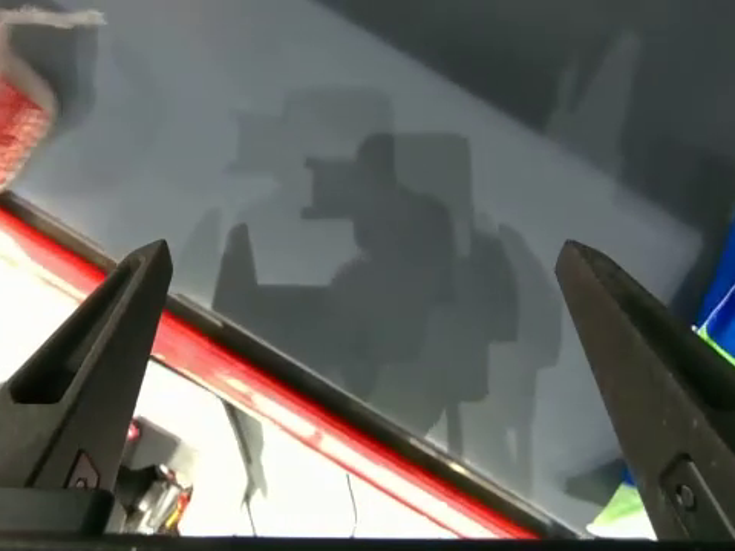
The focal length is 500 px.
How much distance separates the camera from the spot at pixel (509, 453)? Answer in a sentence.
From the lens, the spot at pixel (509, 453) is about 7.7 inches away.
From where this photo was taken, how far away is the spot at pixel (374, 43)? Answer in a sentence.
The depth at the spot at pixel (374, 43) is 8.4 inches.
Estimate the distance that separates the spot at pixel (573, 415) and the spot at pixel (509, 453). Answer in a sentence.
As the crow flies, the spot at pixel (573, 415) to the spot at pixel (509, 453) is 1.2 inches.
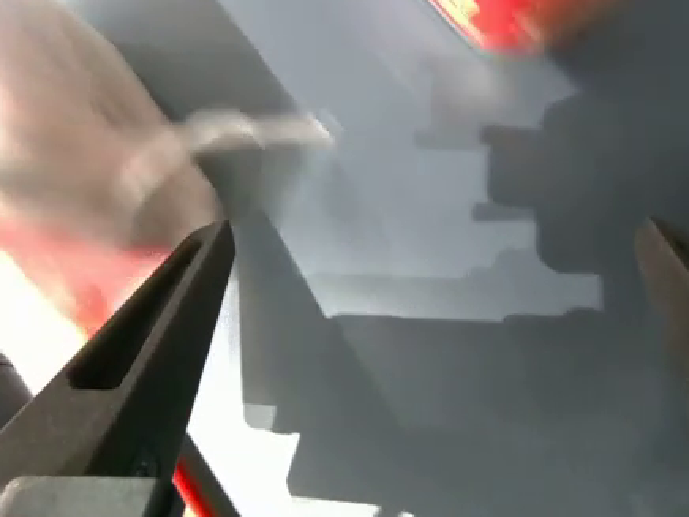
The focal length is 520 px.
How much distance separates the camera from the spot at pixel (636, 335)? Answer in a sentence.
From the lens, the spot at pixel (636, 335) is about 4.3 inches away.
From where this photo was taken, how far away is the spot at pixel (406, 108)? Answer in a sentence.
The depth at the spot at pixel (406, 108) is 4.9 inches.
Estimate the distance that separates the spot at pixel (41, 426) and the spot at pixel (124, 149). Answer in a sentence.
As the crow flies, the spot at pixel (41, 426) to the spot at pixel (124, 149) is 2.6 inches.
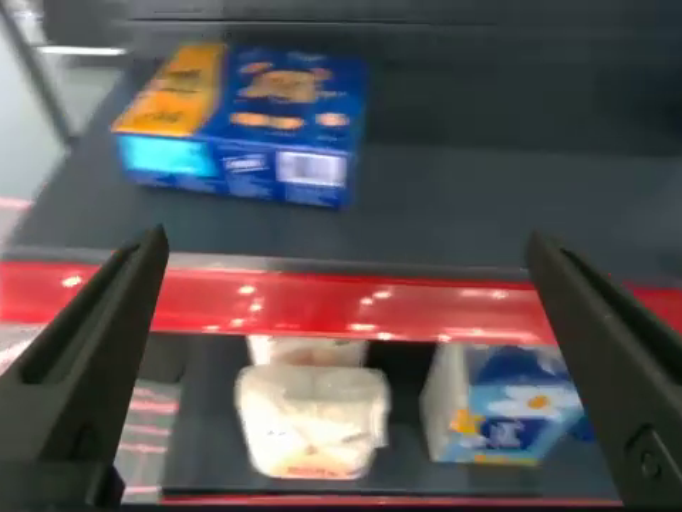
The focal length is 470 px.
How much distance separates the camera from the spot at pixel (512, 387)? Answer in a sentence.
From the lens, the spot at pixel (512, 387) is about 19.6 inches away.
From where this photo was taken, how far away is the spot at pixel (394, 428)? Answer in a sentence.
The depth at the spot at pixel (394, 428) is 26.1 inches.
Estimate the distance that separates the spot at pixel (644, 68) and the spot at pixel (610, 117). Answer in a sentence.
As the crow flies, the spot at pixel (644, 68) to the spot at pixel (610, 117) is 4.4 inches.
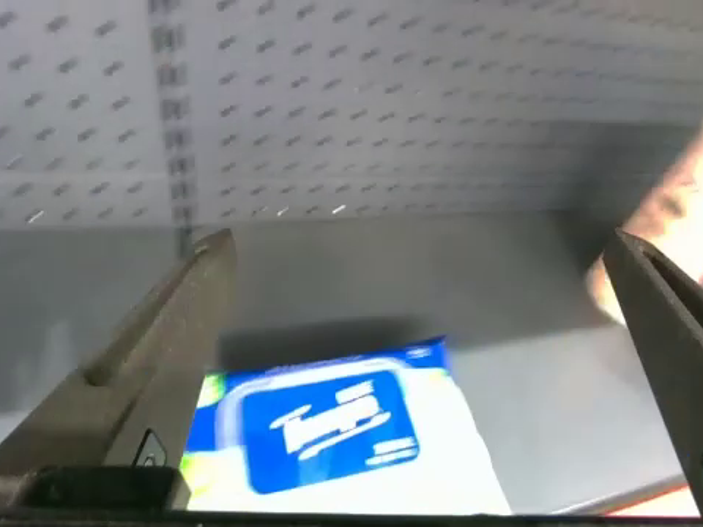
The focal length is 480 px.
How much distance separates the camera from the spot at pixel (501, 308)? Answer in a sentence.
From the lens, the spot at pixel (501, 308) is about 16.7 inches away.
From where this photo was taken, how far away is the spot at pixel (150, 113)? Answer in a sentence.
The depth at the spot at pixel (150, 113) is 13.8 inches.
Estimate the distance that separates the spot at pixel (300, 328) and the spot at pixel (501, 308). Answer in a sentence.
As the crow flies, the spot at pixel (300, 328) to the spot at pixel (501, 308) is 7.1 inches.
